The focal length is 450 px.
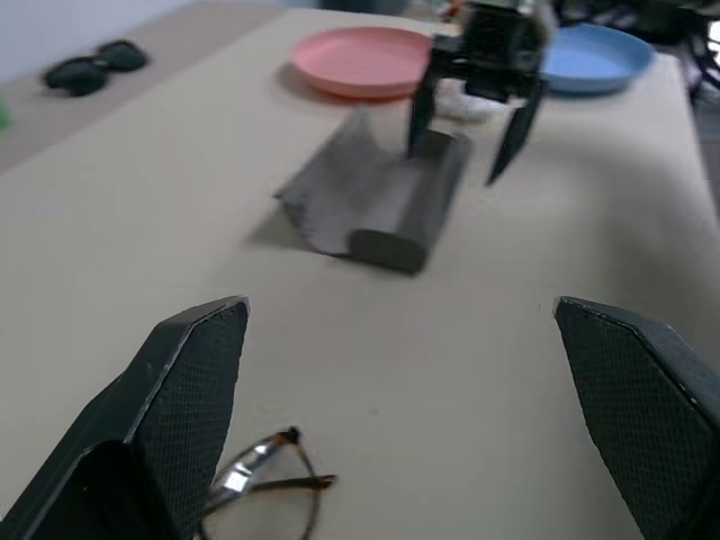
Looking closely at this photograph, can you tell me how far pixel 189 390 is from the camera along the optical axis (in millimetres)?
71

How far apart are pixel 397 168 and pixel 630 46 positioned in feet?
1.353

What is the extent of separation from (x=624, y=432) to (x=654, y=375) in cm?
1.4

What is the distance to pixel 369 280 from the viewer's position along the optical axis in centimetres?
29.1

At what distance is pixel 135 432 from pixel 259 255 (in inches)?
10.18

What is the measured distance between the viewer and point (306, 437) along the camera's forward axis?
0.216 metres

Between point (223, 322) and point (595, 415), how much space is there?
74mm

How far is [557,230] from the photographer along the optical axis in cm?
32.3

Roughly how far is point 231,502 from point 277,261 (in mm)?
156

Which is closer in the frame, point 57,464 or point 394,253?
point 57,464

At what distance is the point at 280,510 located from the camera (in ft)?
0.632

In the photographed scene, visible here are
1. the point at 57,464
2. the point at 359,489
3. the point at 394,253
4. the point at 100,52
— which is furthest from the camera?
the point at 100,52

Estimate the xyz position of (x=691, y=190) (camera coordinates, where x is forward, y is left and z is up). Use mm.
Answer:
(360, -276, 65)

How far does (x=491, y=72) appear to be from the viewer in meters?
0.306

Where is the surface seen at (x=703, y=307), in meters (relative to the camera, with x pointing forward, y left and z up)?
(0.270, -0.215, -0.023)

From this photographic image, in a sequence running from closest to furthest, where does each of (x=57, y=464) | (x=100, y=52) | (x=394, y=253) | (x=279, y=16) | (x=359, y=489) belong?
1. (x=57, y=464)
2. (x=359, y=489)
3. (x=394, y=253)
4. (x=100, y=52)
5. (x=279, y=16)

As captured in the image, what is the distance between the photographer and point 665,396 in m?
0.065

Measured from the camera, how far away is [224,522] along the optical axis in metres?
0.190

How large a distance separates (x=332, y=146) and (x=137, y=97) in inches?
12.23

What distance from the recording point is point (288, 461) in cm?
20.7

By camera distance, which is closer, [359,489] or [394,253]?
[359,489]

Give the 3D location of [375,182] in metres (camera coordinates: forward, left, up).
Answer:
(0.371, -0.015, 0.073)

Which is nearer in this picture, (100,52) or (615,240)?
(615,240)
